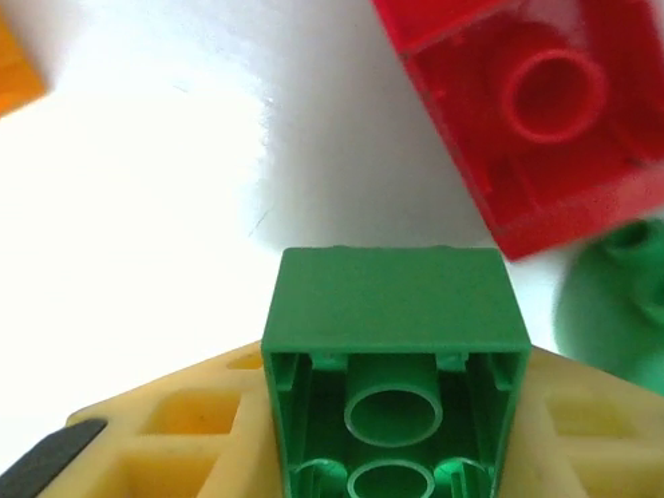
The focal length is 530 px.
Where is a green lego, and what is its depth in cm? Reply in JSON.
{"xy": [391, 376], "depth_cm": 6.8}
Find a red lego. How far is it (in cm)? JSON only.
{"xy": [534, 83], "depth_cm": 7.5}
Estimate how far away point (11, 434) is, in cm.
14.2
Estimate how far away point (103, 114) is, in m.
0.10
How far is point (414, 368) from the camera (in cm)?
6.9
